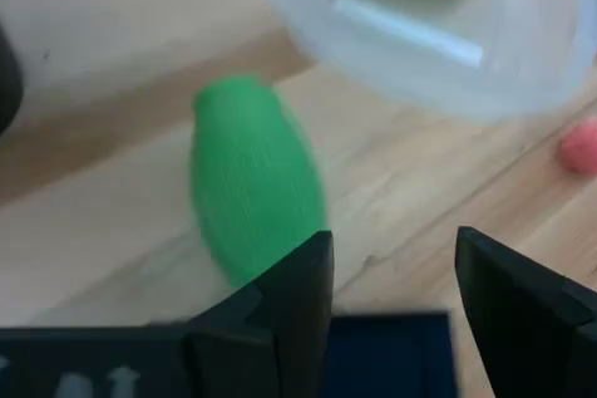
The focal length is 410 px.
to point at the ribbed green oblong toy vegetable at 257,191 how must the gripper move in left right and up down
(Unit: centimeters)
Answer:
left 4.2 centimetres and up 0.5 centimetres
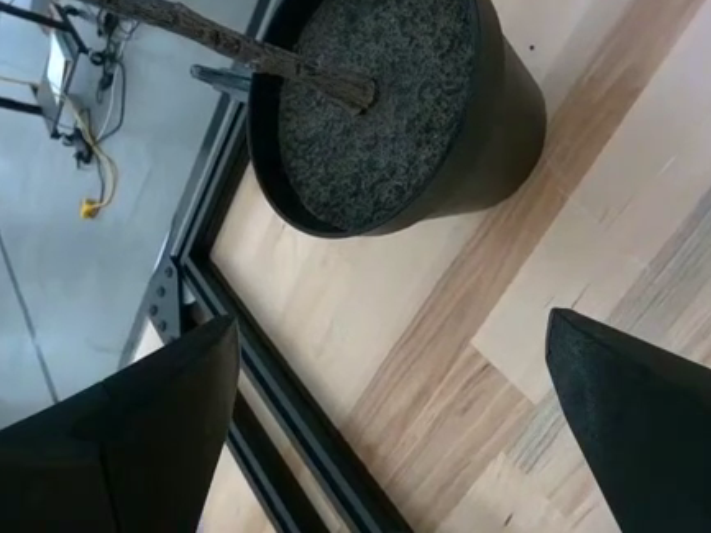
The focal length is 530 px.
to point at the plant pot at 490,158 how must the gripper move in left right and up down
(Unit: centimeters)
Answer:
right 4.8 centimetres and up 1.6 centimetres
